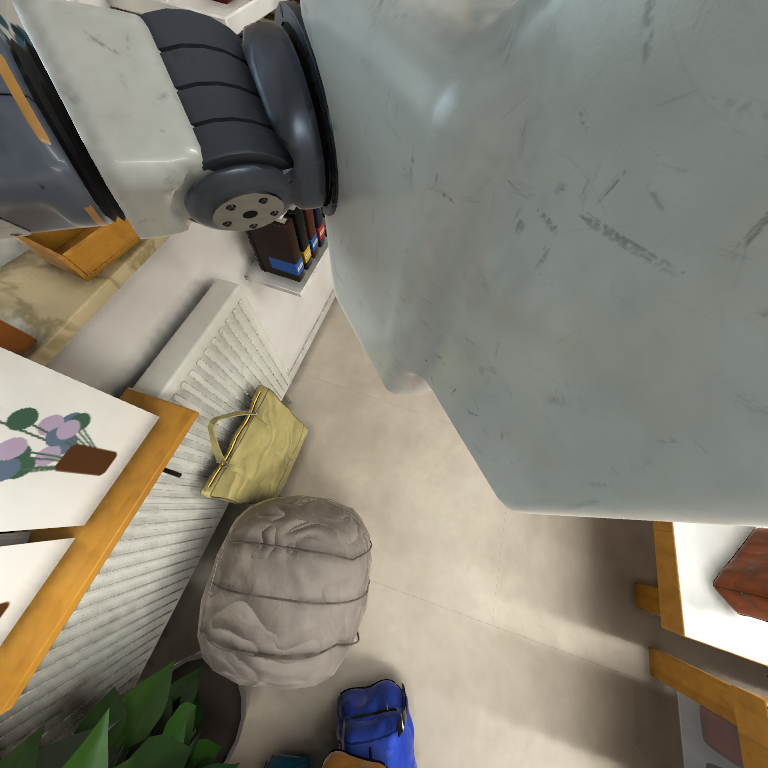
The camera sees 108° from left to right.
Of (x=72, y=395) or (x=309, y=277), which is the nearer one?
(x=72, y=395)

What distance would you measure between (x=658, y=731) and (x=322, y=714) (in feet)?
4.39

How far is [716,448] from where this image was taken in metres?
0.07

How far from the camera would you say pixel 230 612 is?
69.8cm

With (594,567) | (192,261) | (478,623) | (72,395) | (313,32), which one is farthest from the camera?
(594,567)

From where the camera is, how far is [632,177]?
0.06m

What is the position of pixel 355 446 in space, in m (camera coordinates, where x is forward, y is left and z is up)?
(1.449, 0.150, -0.328)

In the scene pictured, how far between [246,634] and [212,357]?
694 mm

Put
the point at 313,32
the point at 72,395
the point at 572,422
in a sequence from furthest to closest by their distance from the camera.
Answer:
the point at 72,395
the point at 313,32
the point at 572,422

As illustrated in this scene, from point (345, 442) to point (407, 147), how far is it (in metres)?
1.42

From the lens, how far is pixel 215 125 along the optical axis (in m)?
0.14

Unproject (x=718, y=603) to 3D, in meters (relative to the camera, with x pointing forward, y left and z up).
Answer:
(0.921, -1.115, -0.732)

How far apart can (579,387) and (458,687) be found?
5.228 ft

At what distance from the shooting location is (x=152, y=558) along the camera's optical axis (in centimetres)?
75.6

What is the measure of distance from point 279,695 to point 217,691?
327 mm

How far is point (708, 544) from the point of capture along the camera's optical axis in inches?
39.10

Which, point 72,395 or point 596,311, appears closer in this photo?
point 596,311

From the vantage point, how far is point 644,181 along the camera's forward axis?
0.206 feet

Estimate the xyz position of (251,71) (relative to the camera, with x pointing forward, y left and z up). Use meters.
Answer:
(0.152, 0.073, 0.172)

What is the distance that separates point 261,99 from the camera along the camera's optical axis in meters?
0.15

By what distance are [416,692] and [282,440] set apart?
3.693ft

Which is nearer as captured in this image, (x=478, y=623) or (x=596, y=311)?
(x=596, y=311)

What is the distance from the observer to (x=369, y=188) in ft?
0.49
